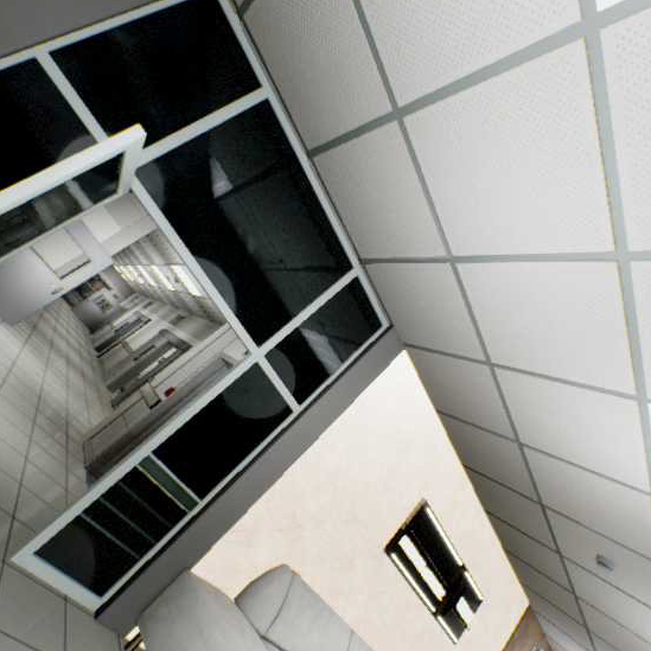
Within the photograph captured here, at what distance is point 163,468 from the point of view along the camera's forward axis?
280 cm

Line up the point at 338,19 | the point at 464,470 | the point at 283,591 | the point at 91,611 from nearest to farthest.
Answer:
the point at 338,19 → the point at 91,611 → the point at 283,591 → the point at 464,470

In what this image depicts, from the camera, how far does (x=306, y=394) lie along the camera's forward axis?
3452 mm

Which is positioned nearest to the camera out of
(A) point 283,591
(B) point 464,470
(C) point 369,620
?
(A) point 283,591

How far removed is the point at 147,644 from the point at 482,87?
3.91 m

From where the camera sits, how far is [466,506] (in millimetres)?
5019

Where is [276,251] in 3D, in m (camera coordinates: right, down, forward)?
(-0.40, -0.60, 3.11)

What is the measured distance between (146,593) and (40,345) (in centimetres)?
675

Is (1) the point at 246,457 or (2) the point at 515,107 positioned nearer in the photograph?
(2) the point at 515,107

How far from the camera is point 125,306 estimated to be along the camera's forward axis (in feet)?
68.9

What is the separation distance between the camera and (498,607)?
5890mm

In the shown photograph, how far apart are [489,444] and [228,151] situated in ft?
12.0

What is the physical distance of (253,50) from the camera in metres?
2.76

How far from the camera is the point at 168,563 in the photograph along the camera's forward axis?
2821 mm

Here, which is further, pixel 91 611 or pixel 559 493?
pixel 559 493

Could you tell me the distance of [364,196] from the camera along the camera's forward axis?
2.90 meters

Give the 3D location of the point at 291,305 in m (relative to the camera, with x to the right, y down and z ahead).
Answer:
(-0.30, -0.17, 3.24)

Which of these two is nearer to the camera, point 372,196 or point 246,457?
point 372,196

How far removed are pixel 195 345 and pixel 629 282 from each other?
9626mm

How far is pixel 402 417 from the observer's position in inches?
161

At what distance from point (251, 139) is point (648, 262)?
8.46 feet

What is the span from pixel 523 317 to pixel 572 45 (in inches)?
59.4

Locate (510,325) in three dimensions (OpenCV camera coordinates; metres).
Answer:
(1.29, 0.00, 2.68)
